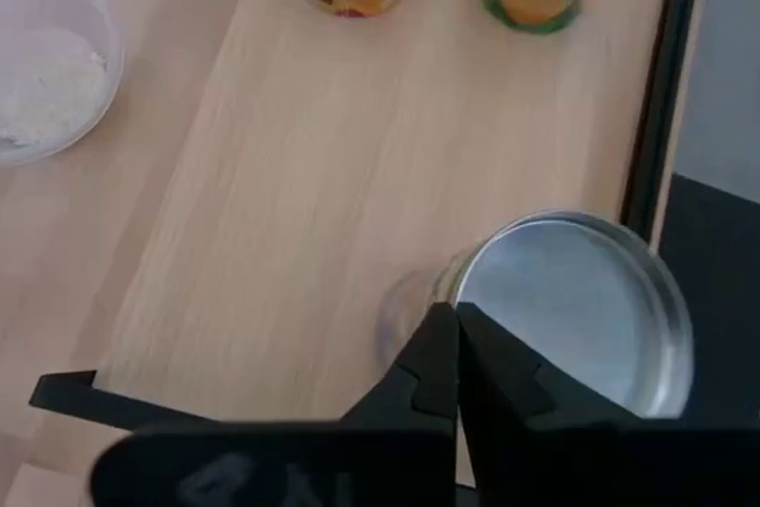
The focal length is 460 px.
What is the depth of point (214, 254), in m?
0.21
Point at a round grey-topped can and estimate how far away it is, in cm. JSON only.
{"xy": [565, 276], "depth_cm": 12.6}
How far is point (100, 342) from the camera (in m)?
0.33
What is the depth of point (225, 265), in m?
0.21
